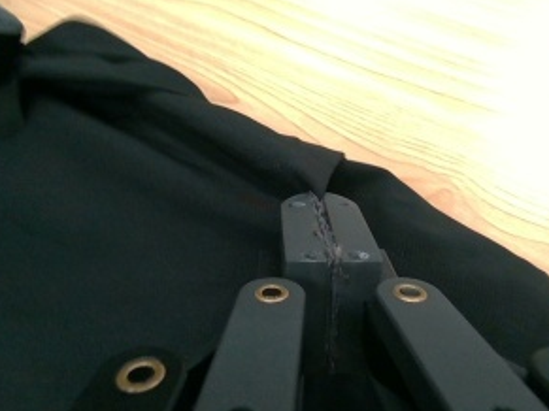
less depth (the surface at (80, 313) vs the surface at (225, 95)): The surface at (80, 313)
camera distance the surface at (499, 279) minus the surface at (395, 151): -59 mm
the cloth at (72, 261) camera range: 147 mm
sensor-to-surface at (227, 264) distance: 148 mm
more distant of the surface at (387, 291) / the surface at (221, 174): The surface at (221, 174)
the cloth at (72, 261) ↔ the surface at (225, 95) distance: 105 mm
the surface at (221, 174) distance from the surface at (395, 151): 74 mm
